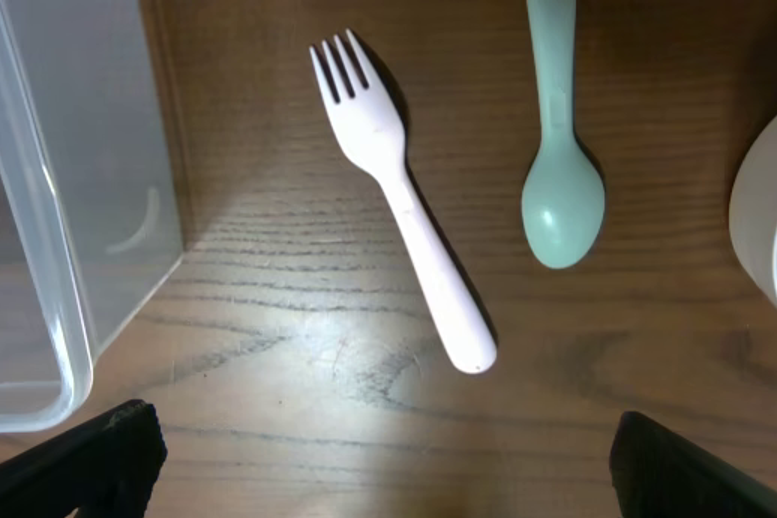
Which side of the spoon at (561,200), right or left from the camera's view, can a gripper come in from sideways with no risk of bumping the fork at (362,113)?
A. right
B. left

A

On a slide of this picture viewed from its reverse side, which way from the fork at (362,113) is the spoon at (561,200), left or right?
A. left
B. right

A

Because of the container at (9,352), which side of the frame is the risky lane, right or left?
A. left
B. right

A

